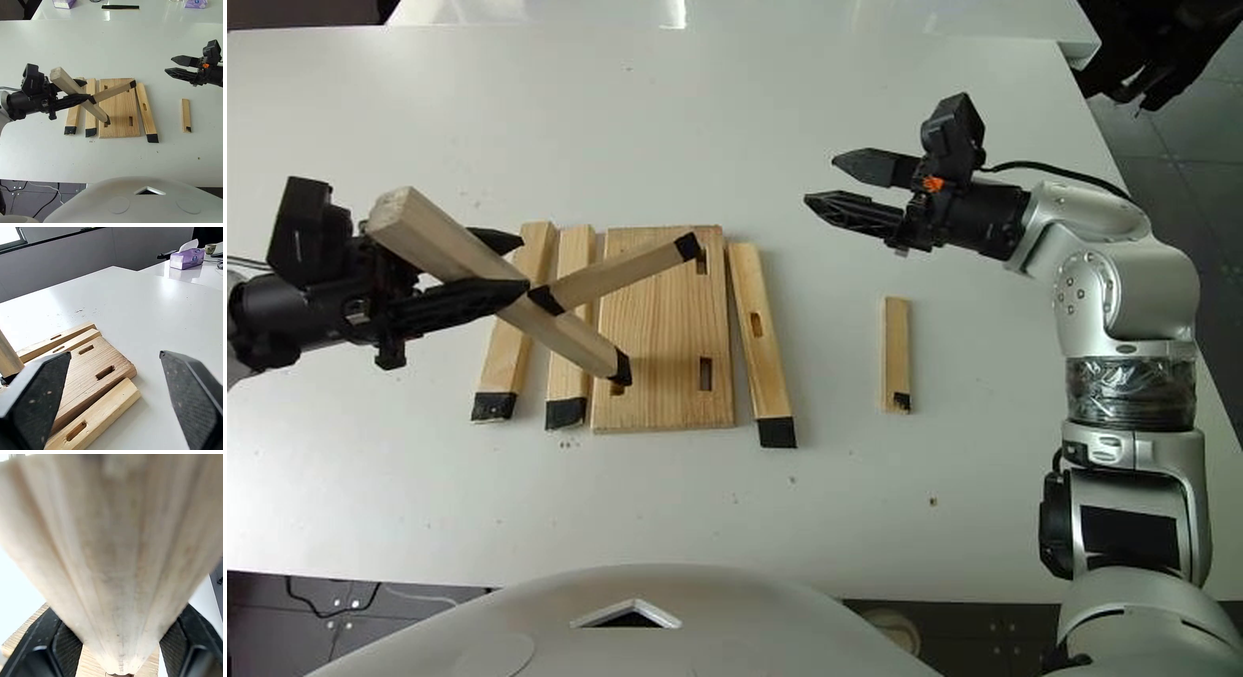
* **estimated 3D distance, the seat board seen at (86, 381) to point (30, 333):** 13.1 inches
* **depth of point (136, 314):** 17.1 inches
* **point (166, 418) range from camera:** 7.5 inches
* **depth of the seat board seen at (86, 381):** 9.5 inches
* **point (118, 407) distance from lens:** 7.6 inches
